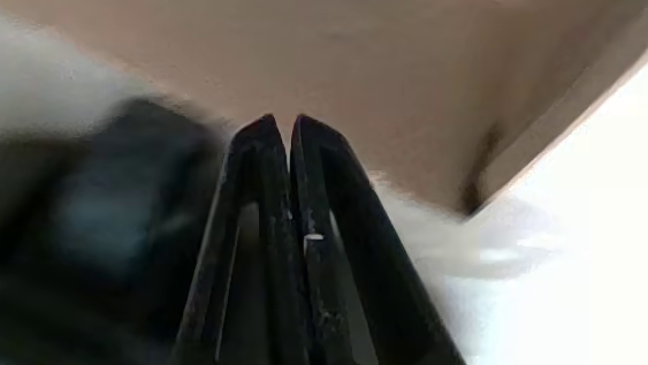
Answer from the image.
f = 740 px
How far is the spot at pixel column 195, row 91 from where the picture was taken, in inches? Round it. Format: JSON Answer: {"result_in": 11}
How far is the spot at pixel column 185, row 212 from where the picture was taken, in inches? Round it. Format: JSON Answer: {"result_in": 17}
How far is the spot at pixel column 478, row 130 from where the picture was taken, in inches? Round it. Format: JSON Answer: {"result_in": 12}
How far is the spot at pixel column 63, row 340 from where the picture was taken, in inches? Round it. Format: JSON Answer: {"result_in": 14}
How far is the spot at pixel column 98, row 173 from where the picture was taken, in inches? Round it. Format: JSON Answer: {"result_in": 17}
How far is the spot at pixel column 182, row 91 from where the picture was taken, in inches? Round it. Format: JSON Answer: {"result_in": 11}
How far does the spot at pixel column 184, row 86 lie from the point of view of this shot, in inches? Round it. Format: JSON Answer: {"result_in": 11}
